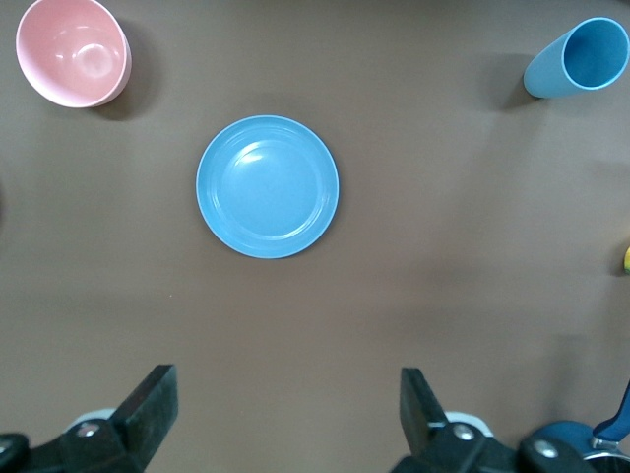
Question: With the gripper opened to 370 mm, will the blue plate at <268, 179> fit between the fingers? Yes or no?
Answer: yes

Question: Between the pink bowl at <71, 43> and the blue plate at <268, 179>, what's the distance?
Answer: approx. 319 mm

Question: From this vantage point, how far off is the pink bowl at <71, 43>?
Answer: approx. 509 mm

